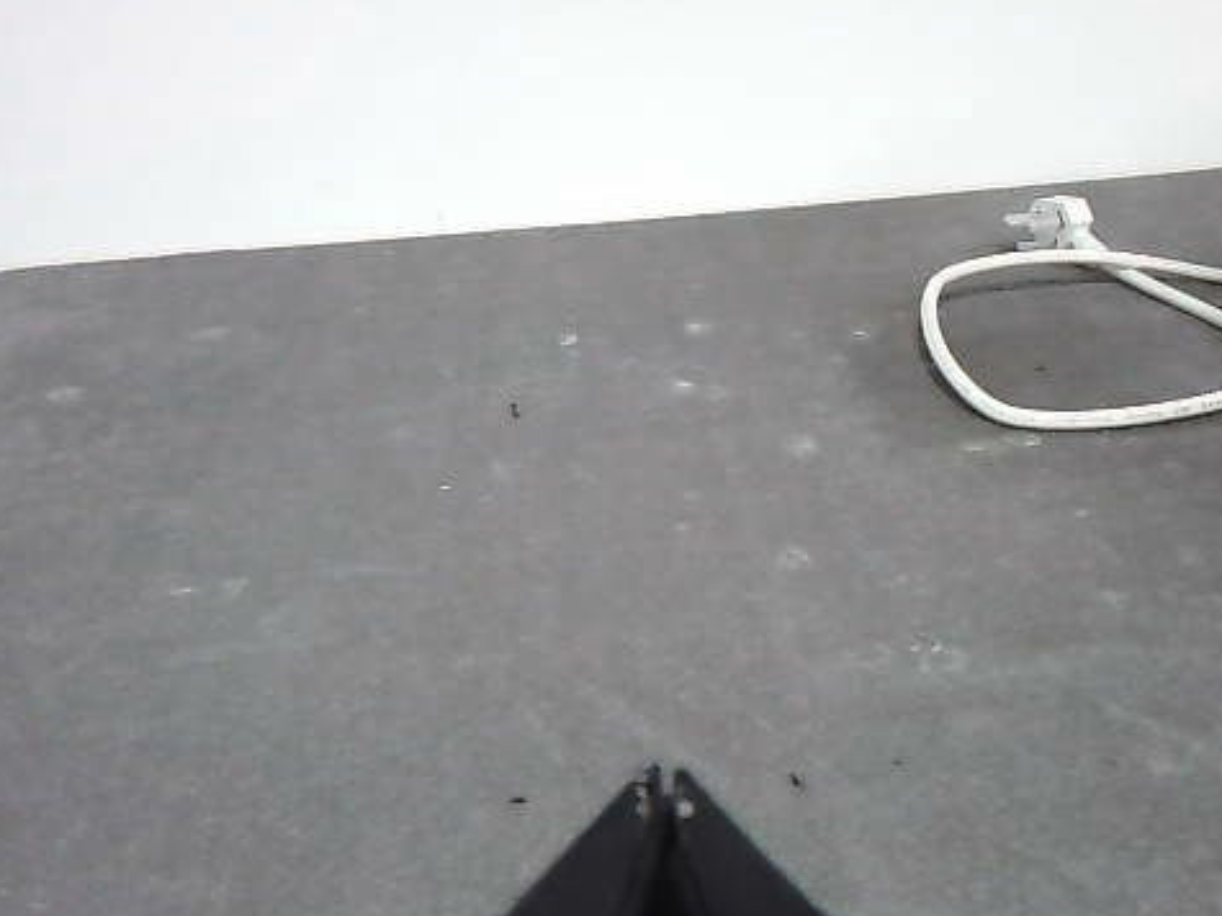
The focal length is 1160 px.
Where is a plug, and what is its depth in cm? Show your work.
Location: (1058, 222)
Edge pixels: (1007, 222), (1092, 222)
Apparent size = 1092 − 1007 = 85 px
Real size ≈ 4.4 cm
Distance = focal length × real size ÷ apparent size = 1160 × 4.4 ÷ 85 = 60.0 cm
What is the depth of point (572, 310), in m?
0.613
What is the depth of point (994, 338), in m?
0.555
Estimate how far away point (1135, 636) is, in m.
0.353
